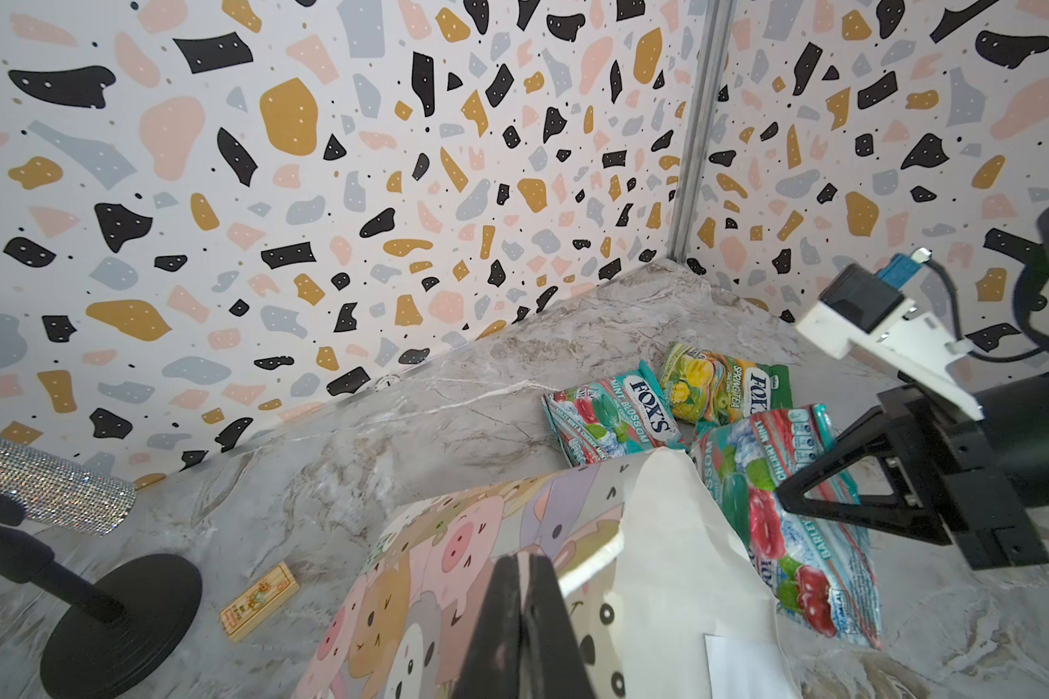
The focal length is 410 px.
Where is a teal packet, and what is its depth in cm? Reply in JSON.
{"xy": [609, 418], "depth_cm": 49.0}
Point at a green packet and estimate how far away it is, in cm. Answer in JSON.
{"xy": [717, 387], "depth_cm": 52.6}
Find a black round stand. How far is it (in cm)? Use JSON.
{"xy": [97, 659], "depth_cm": 35.2}
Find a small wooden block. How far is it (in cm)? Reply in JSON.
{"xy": [271, 592], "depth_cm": 38.9}
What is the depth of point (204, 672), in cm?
35.5
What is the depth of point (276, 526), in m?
0.451
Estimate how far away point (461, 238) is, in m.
0.597
